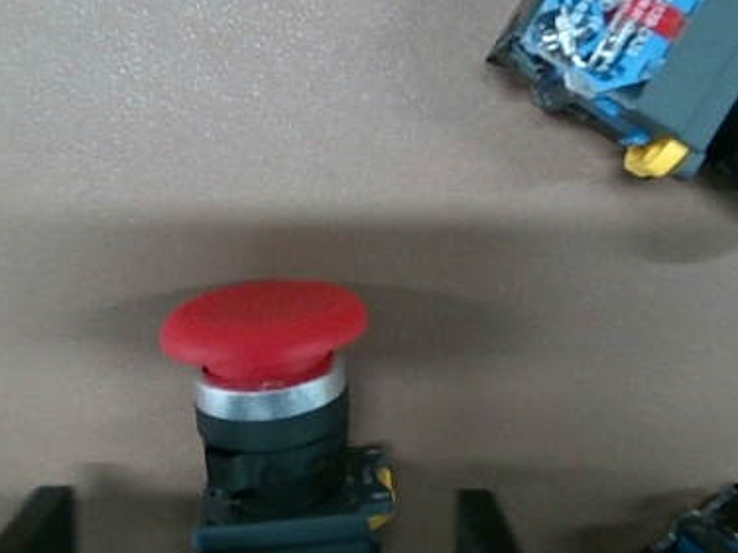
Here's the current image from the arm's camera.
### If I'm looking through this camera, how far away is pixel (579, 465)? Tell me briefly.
Pixel (579, 465) sits 17.5 cm from the camera.

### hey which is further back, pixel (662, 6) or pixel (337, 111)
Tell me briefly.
In this photo, of pixel (662, 6) and pixel (337, 111), the more distant one is pixel (337, 111).

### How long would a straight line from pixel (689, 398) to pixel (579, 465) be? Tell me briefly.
The 3D distance between pixel (689, 398) and pixel (579, 465) comes to 2.8 cm.

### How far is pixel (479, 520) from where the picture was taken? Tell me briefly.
Measured from the camera, pixel (479, 520) is 14.4 cm away.

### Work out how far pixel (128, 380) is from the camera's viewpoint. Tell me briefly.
Looking through the camera, pixel (128, 380) is about 16.2 cm away.

